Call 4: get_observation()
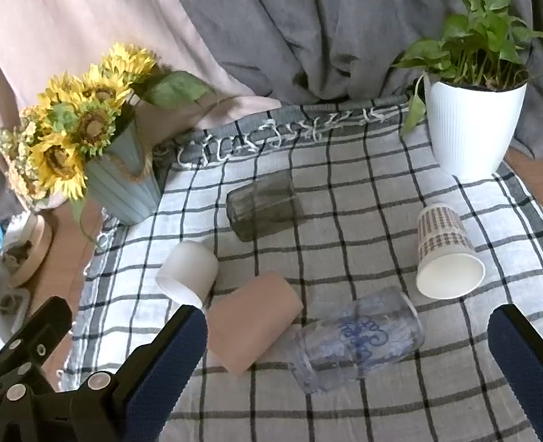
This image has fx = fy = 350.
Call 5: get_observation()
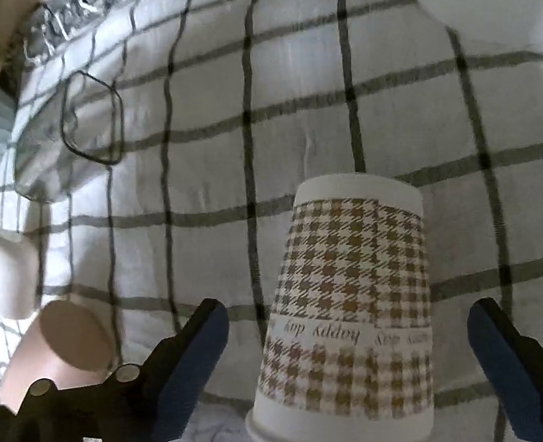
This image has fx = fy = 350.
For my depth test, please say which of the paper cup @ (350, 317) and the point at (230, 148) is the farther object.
the point at (230, 148)
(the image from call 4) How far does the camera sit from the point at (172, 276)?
roughly 39 centimeters
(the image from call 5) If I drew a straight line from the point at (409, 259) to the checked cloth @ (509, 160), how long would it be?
roughly 8 centimeters
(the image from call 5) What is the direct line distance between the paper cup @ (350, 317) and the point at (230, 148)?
roughly 13 centimeters
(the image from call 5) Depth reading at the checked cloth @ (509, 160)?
roughly 13 centimeters
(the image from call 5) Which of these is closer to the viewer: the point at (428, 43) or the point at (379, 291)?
the point at (379, 291)
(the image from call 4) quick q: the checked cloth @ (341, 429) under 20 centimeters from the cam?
nope
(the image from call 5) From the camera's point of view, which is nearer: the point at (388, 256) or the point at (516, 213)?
the point at (388, 256)
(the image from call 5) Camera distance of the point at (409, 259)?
roughly 11 centimeters
